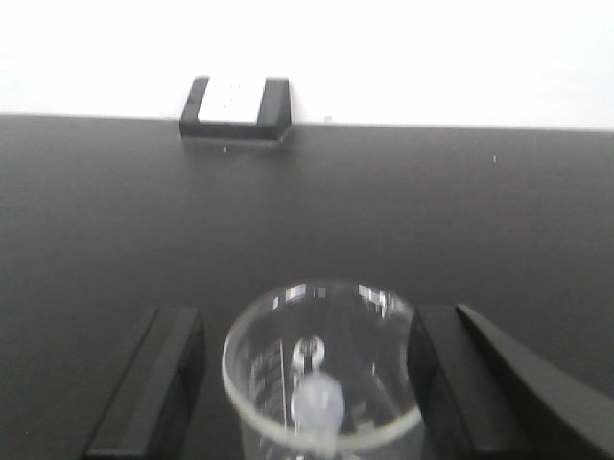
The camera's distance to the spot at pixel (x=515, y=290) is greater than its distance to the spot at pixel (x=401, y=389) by 15.2 cm.
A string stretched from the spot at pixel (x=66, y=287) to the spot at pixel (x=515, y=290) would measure 34.0 cm.
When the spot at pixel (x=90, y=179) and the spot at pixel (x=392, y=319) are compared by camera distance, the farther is the spot at pixel (x=90, y=179).
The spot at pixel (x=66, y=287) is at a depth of 37.0 cm.
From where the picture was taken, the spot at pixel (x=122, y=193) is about 52.7 cm away.
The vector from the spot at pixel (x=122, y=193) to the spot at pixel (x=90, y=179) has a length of 6.7 cm.
